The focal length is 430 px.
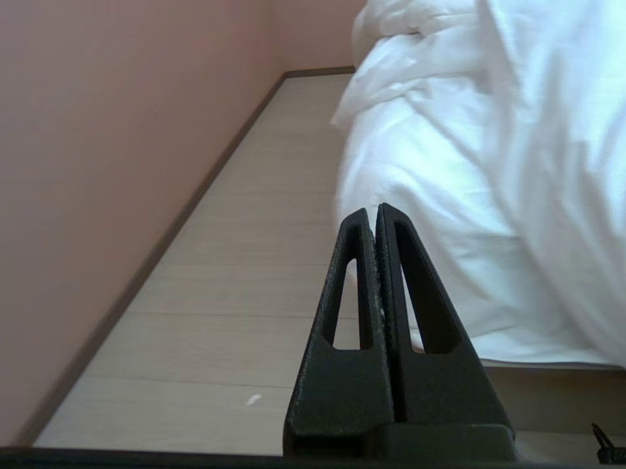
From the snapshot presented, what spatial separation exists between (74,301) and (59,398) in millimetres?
220

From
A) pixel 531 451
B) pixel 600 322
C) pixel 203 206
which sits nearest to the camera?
pixel 600 322

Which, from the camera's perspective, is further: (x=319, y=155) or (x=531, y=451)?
(x=319, y=155)

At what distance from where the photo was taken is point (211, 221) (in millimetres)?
1484

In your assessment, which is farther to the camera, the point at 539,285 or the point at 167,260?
the point at 167,260

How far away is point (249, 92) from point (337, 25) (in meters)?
0.799

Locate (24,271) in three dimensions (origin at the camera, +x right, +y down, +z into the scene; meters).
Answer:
(-0.600, 0.077, 0.907)

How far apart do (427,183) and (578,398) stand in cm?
49.1

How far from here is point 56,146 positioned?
0.994 meters

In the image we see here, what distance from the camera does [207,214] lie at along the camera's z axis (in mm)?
1529

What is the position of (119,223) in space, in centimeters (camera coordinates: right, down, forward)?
(-53.2, -3.0, 119.4)

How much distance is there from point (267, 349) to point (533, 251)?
2.321ft

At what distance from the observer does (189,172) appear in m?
1.559

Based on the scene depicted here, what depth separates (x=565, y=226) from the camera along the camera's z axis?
1.283ft

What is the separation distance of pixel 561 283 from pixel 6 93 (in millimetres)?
1035

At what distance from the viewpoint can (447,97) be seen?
525 mm

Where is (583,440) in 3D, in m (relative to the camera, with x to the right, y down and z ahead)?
(0.478, 0.366, 0.712)

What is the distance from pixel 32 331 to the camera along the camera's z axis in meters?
0.920

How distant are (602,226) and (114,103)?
3.931 ft

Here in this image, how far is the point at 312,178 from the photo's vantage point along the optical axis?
162.9 cm

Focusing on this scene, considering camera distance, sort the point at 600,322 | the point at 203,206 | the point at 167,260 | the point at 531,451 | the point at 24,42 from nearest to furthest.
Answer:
the point at 600,322 → the point at 531,451 → the point at 24,42 → the point at 167,260 → the point at 203,206

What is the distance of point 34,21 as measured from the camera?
946mm
